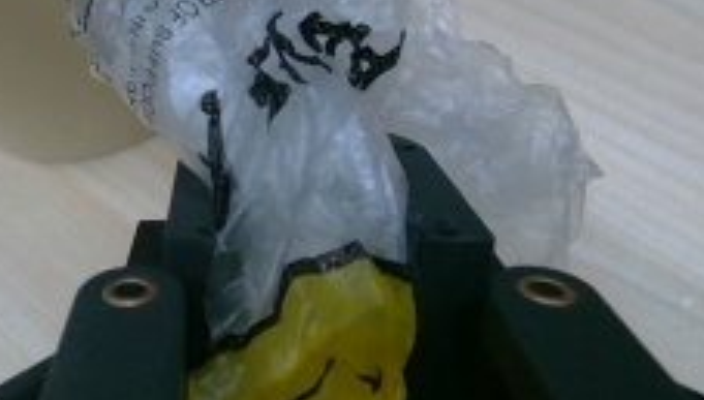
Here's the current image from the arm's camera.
How far is the point at [587, 342] from the point at [23, 141]? Answer in inches.
Answer:
Roughly 7.5 inches in a straight line.
The point at [538, 57] or the point at [23, 141]: which one is nearer the camera?
Answer:
The point at [23, 141], by the look of it.
the camera and the point at [271, 358] more than 6.1 inches apart?
Answer:
no
Report the depth value at the point at [314, 106]. Answer in inches.
Answer:
3.6 inches from the camera.
How far is the point at [634, 252] from me, looking through this camera? Answer in inches.
Answer:
The point at [634, 252] sits about 8.7 inches away.
depth of the point at [624, 200]
Answer in inches.
Answer:
8.9 inches, roughly.
